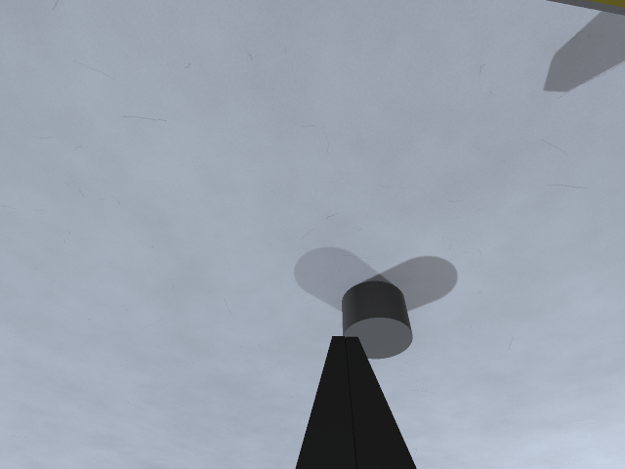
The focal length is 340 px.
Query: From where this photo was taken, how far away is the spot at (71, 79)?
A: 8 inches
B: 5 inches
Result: B
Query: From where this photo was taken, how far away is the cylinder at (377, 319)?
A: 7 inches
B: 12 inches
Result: A
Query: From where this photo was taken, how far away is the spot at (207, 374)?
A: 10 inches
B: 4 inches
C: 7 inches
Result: A
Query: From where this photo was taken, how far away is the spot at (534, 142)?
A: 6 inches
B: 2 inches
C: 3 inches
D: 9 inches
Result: A
